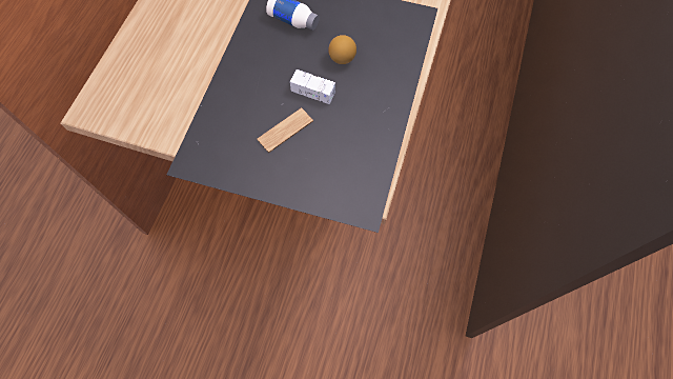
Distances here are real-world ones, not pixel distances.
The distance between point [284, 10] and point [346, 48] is 15.6 centimetres.
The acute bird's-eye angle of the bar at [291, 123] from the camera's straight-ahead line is 50 degrees.
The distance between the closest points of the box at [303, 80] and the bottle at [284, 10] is 10.7 centimetres.
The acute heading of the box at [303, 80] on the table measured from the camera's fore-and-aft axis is 68 degrees.
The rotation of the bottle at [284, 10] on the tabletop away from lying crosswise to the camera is 29 degrees.
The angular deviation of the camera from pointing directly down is 24 degrees.
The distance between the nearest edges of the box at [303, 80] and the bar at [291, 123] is 2.8 centimetres.
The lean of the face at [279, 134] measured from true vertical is 90 degrees.
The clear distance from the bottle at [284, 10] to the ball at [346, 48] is 5.5 centimetres.
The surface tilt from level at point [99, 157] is 90 degrees.
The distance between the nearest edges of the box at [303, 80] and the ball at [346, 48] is 5.0 centimetres.
